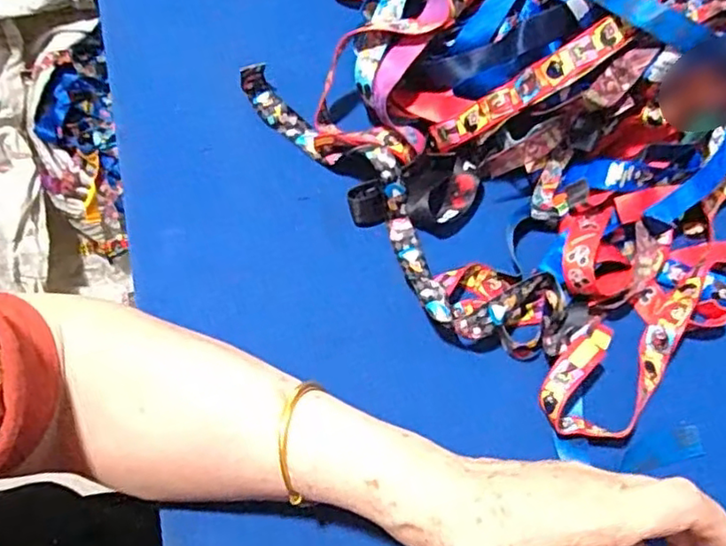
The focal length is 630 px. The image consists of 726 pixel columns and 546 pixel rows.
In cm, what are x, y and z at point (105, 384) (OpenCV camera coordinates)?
(-13.6, 6.0, 33.7)

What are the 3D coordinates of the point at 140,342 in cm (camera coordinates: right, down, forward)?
(-12.1, 3.8, 34.7)

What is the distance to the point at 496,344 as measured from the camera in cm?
42.1

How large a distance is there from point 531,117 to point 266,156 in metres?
0.194

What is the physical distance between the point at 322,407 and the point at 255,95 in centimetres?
27.2

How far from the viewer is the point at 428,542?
298 millimetres

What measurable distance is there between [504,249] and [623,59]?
14.5 cm

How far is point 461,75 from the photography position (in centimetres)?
43.9

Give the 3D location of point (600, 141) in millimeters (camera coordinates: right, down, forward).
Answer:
(172, -94, 454)

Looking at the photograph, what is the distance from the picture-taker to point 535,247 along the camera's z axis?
44.3 cm

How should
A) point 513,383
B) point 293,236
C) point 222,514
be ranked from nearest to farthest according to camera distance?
point 222,514 → point 513,383 → point 293,236

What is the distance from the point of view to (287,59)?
0.514 m

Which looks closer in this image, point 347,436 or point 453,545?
point 453,545

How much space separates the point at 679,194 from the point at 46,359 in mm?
407

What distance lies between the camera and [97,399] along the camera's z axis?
0.335 m

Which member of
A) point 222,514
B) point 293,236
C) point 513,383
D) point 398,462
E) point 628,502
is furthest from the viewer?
point 293,236

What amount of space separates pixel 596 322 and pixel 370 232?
0.552ft

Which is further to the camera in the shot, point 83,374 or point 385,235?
point 385,235

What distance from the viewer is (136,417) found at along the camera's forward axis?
331 millimetres

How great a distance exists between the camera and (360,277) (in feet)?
1.426

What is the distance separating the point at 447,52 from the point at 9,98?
2.802ft

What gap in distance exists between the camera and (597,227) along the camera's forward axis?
0.420 m

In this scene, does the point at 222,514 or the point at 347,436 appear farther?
the point at 222,514
